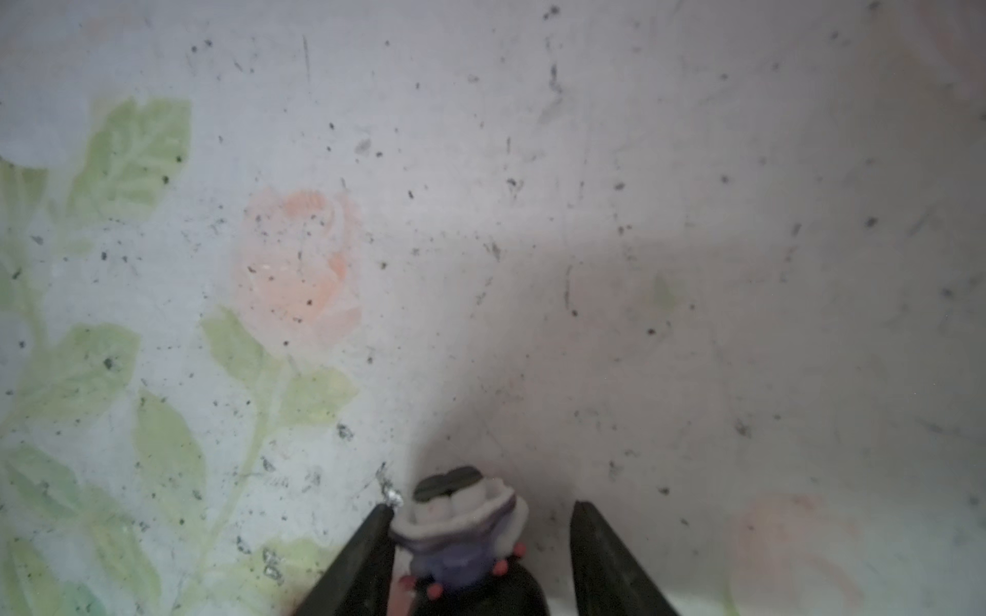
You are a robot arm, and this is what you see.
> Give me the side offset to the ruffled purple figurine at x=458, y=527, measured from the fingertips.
Left 5 millimeters.
